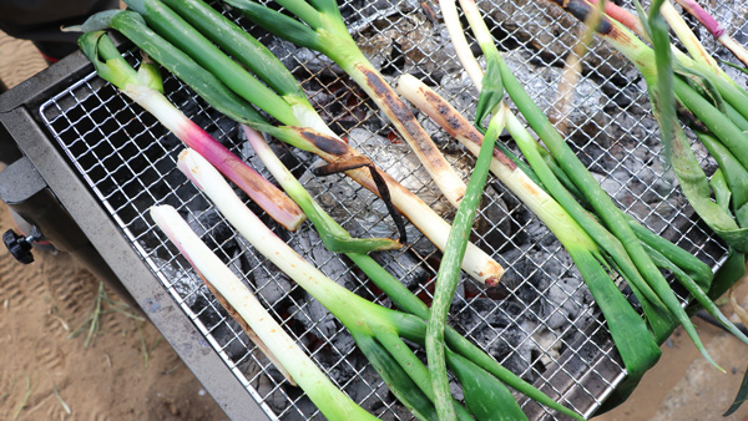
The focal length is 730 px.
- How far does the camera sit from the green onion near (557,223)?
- It's 59.1cm away.
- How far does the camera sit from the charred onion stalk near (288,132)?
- It's 60.3cm away.
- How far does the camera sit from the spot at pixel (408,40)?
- It's 73.4cm away.
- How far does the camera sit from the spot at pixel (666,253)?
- It's 57.9cm away.
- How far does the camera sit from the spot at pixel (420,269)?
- It's 64.2cm away.
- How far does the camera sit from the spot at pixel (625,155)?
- It's 69.4cm away.
